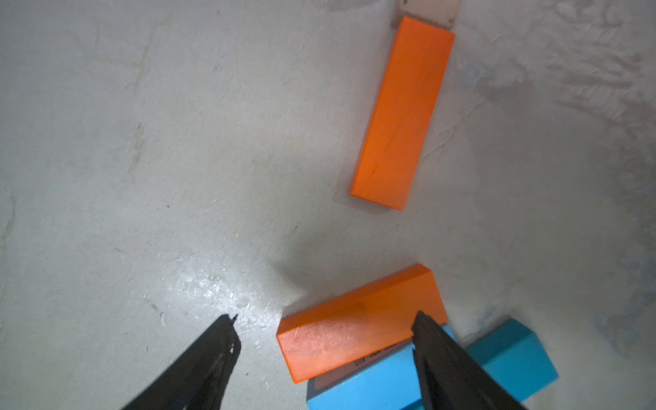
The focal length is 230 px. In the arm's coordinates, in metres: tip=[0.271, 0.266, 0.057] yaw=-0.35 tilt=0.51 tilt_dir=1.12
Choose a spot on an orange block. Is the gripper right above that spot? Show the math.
Orange block: pixel (360, 322)
Spot straight below the gripper: (322, 301)
Offset right in the picture: about 0.020 m
Offset up in the picture: about -0.009 m
Picture right, in the arm's axes = (cos(yaw), sin(yaw)) = (cos(-0.35), sin(-0.35)) = (0.939, -0.343)
Picture up, in the arm's axes = (-sin(yaw), cos(yaw)) = (0.343, 0.939)
Move = offset right * picture right + offset up * picture up = 0.020 * (0.939, -0.343) + (-0.009) * (0.343, 0.939) = (0.016, -0.015) m
Target = tip + move = (0.271, 0.266) + (0.016, -0.015) = (0.287, 0.251) m
Distance to move = sqrt(0.016^2 + (-0.015)^2) = 0.022 m
Lined up (within 0.02 m)? 0.022 >= 0.02, so no
